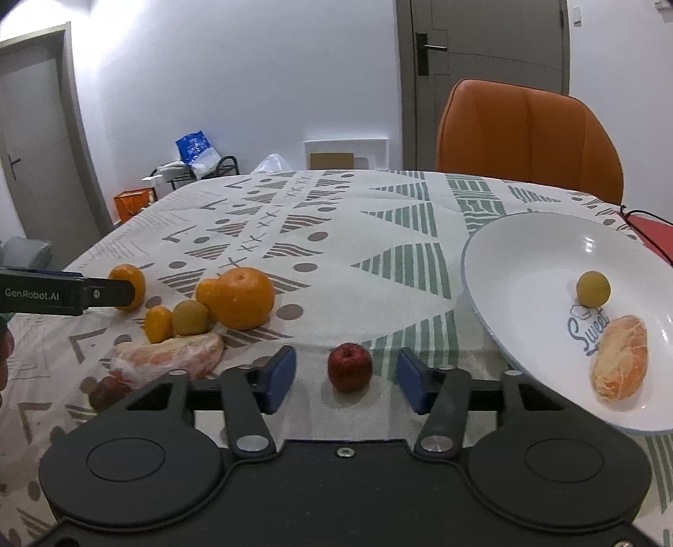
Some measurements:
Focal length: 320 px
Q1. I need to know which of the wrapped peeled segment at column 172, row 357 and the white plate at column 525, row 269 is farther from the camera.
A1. the white plate

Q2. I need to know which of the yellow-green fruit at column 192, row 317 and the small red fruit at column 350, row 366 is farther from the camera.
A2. the yellow-green fruit

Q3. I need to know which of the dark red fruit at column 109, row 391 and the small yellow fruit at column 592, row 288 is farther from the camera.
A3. the small yellow fruit

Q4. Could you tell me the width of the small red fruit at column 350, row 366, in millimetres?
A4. 23 millimetres

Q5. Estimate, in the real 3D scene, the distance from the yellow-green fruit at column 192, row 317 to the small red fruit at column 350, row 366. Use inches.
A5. 4.4 inches

